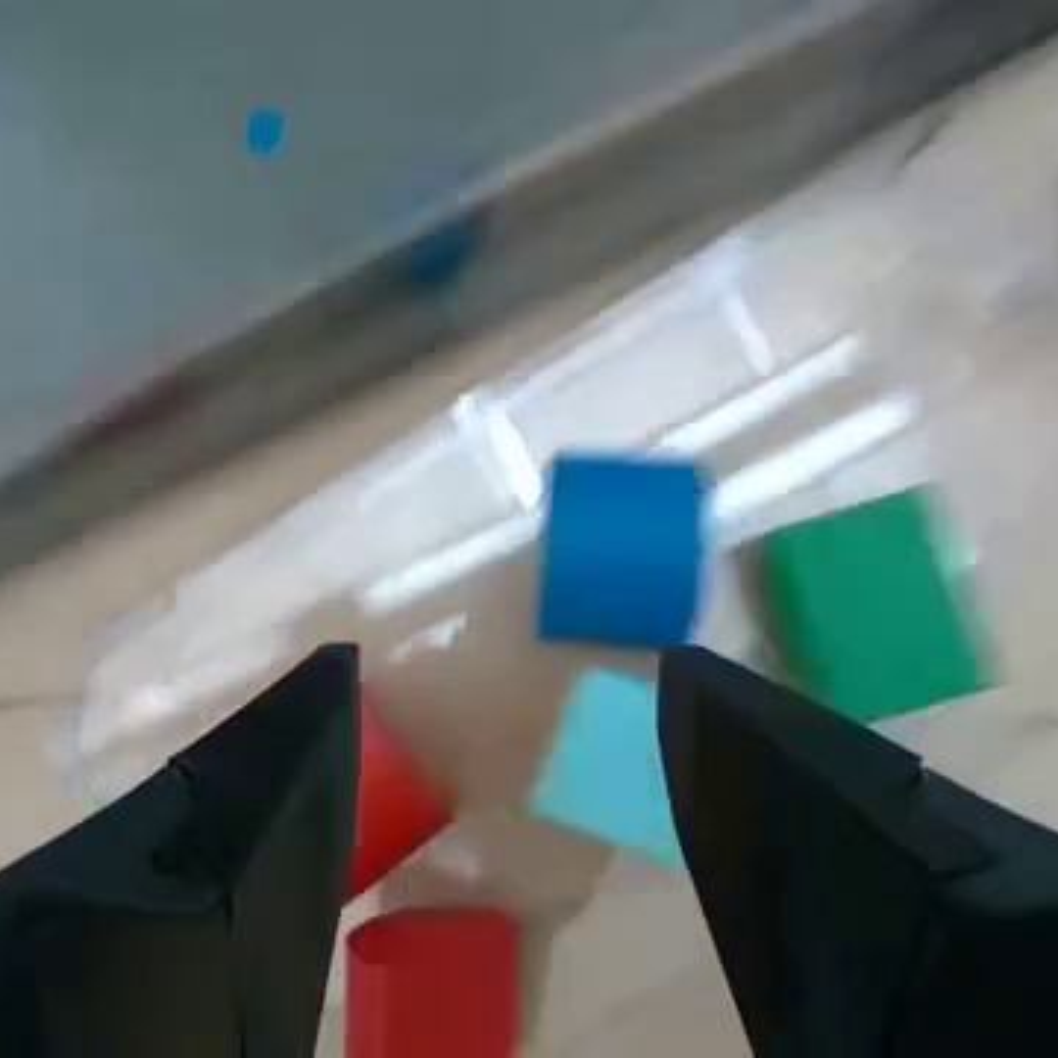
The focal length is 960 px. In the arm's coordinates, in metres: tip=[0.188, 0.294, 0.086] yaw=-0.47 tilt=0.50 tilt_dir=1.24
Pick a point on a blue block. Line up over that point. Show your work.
Blue block: pixel (624, 530)
Spot straight below the gripper: (503, 694)
Offset right in the picture ~ 0.024 m
Offset up in the picture ~ 0.031 m
Picture right, in the arm's axes = (cos(yaw), sin(yaw)) = (cos(-0.47), sin(-0.47)) = (0.892, -0.453)
Picture up, in the arm's axes = (-sin(yaw), cos(yaw)) = (0.453, 0.892)
Move = offset right * picture right + offset up * picture up = 0.024 * (0.892, -0.453) + 0.031 * (0.453, 0.892) = (0.035, 0.017) m
New position = tip + move = (0.188, 0.294) + (0.035, 0.017) = (0.223, 0.311) m
Length of the move = sqrt(0.035**2 + 0.017**2) = 0.039 m
Lined up to begin with (within 0.02 m)? 0.039 >= 0.02, so no
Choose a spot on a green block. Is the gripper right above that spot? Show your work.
Green block: pixel (865, 592)
Spot straight below the gripper: (503, 694)
Offset right in the picture ~ 0.066 m
Offset up in the picture ~ 0.019 m
Picture right, in the arm's axes = (cos(yaw), sin(yaw)) = (cos(-0.47), sin(-0.47)) = (0.892, -0.453)
Picture up, in the arm's axes = (-sin(yaw), cos(yaw)) = (0.453, 0.892)
Move = offset right * picture right + offset up * picture up = 0.066 * (0.892, -0.453) + 0.019 * (0.453, 0.892) = (0.067, -0.013) m
New position = tip + move = (0.188, 0.294) + (0.067, -0.013) = (0.255, 0.281) m
Length of the move = sqrt(0.067**2 + (-0.013)**2) = 0.068 m
Lined up (within 0.02 m)? 0.068 >= 0.02, so no
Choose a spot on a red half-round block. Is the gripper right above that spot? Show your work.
Red half-round block: pixel (433, 956)
Spot straight below the gripper: (503, 694)
Offset right in the picture ~ -0.014 m
Offset up in the picture ~ -0.050 m
Picture right, in the arm's axes = (cos(yaw), sin(yaw)) = (cos(-0.47), sin(-0.47)) = (0.892, -0.453)
Picture up, in the arm's axes = (-sin(yaw), cos(yaw)) = (0.453, 0.892)
Move = offset right * picture right + offset up * picture up = -0.014 * (0.892, -0.453) + (-0.050) * (0.453, 0.892) = (-0.035, -0.038) m
New position = tip + move = (0.188, 0.294) + (-0.035, -0.038) = (0.153, 0.256) m
Length of the move = sqrt((-0.035)**2 + (-0.038)**2) = 0.052 m
Lined up (within 0.02 m)? 0.052 >= 0.02, so no
